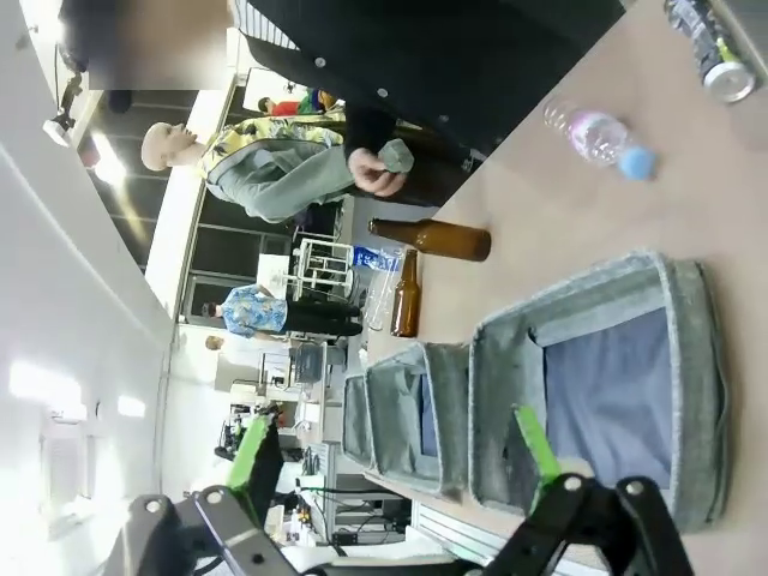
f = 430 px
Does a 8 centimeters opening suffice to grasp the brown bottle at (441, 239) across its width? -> yes
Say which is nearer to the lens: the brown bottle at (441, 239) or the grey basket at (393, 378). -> the brown bottle
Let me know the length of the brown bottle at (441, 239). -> 19.4 centimeters
